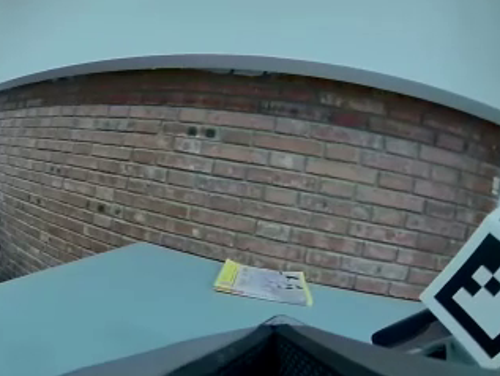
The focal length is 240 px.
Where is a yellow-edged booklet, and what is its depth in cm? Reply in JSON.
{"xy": [262, 283], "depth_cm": 66.4}
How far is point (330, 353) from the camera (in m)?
0.08
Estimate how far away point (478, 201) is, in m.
0.69
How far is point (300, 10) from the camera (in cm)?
59.9
